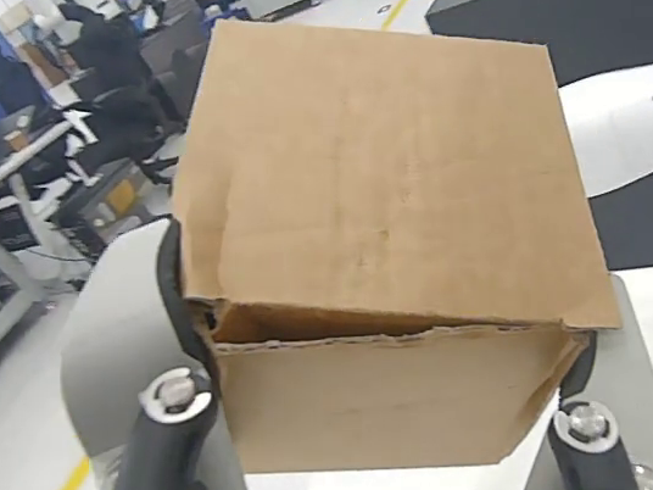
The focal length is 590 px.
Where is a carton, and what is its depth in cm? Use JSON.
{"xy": [384, 204], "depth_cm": 11.1}
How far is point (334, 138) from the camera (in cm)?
11.9
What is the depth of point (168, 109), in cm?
425.0
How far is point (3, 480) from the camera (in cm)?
217.7
